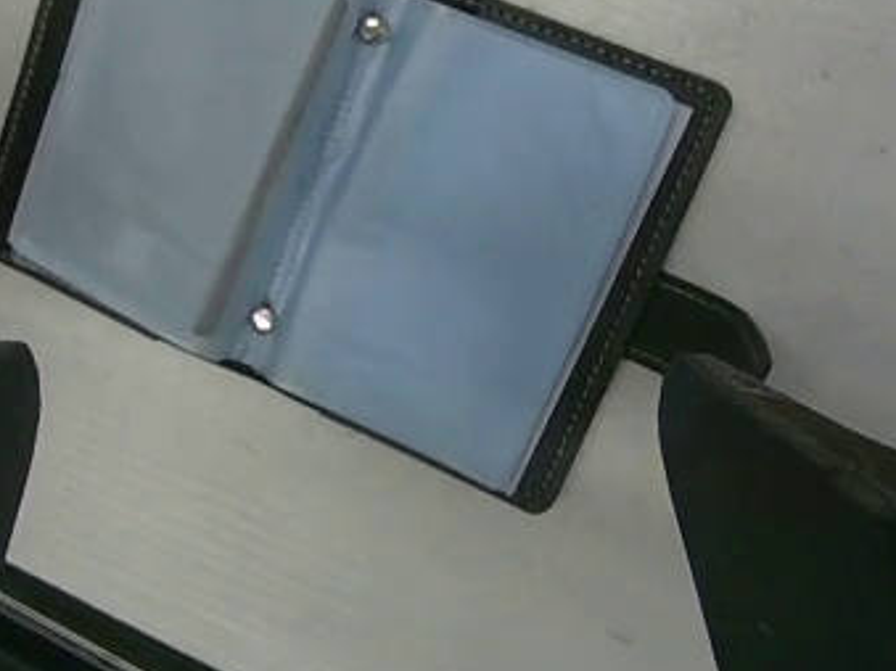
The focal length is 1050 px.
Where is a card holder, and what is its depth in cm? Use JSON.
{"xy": [381, 191], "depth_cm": 23.4}
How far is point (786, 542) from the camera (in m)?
0.104
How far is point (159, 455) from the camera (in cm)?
26.4
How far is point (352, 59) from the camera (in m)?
0.229
